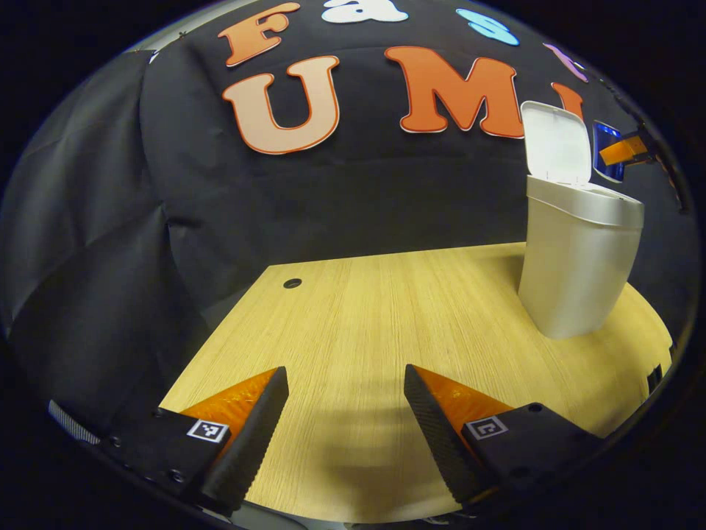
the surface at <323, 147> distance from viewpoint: 18.6 inches
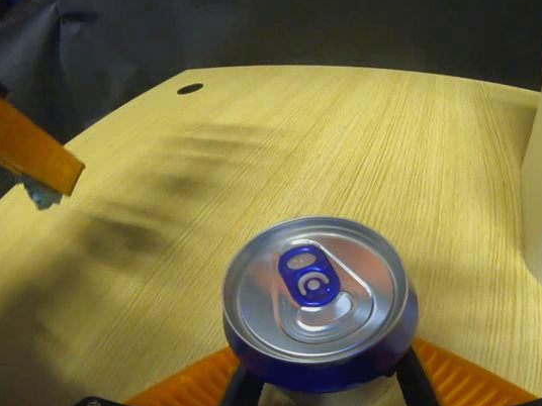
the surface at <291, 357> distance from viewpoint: 3.3 inches
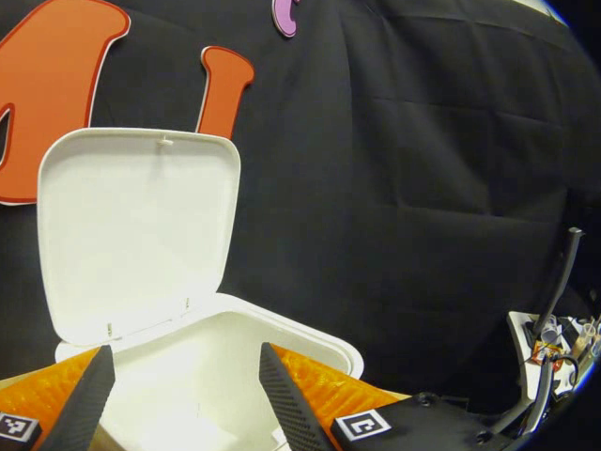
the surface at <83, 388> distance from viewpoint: 3.0 inches
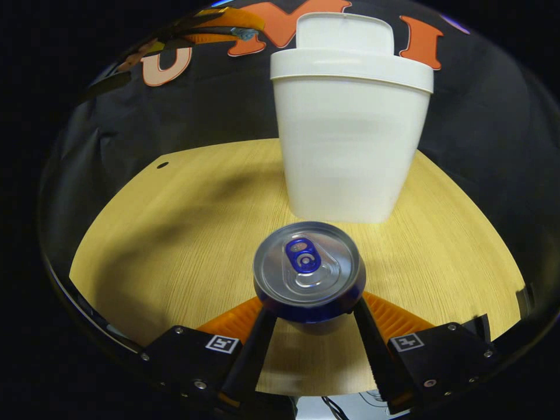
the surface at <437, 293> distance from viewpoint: 5.6 inches
